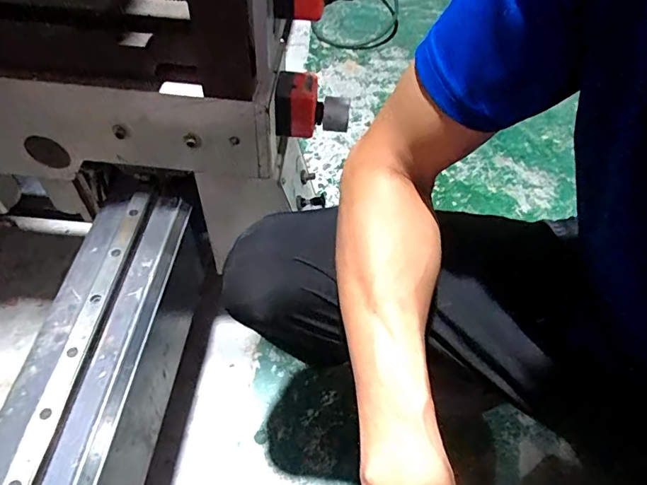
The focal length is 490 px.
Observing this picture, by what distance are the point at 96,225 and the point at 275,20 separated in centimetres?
34.3

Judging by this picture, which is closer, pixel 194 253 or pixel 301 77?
pixel 301 77

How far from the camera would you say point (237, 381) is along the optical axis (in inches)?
29.25

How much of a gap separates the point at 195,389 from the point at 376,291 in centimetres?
48.9

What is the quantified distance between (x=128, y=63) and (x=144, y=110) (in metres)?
0.054

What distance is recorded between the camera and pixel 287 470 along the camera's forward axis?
66.5 cm

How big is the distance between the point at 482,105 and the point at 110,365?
0.422 metres

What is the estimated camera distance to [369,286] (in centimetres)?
35.1

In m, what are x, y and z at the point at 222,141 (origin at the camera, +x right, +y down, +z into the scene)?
(-0.113, -0.114, 0.544)

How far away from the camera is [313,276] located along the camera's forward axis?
41.5cm

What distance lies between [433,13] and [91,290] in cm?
149.5

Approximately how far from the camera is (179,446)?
0.682 m

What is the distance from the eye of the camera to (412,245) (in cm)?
36.7

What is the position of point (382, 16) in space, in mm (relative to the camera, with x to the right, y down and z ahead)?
(185, -708, 1522)

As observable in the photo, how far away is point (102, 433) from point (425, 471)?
31.2 cm

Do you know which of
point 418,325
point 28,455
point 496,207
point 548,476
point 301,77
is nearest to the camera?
point 418,325

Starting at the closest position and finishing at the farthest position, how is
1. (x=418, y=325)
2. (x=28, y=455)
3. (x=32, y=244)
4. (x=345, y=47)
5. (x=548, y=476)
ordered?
1. (x=418, y=325)
2. (x=28, y=455)
3. (x=548, y=476)
4. (x=32, y=244)
5. (x=345, y=47)

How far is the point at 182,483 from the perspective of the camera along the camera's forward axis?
0.647 meters

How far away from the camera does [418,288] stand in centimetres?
35.9

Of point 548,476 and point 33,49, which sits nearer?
point 33,49

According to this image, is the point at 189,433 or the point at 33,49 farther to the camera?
the point at 189,433

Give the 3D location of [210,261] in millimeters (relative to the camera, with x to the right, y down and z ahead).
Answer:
(-180, 31, 773)

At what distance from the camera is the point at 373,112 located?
1217 mm
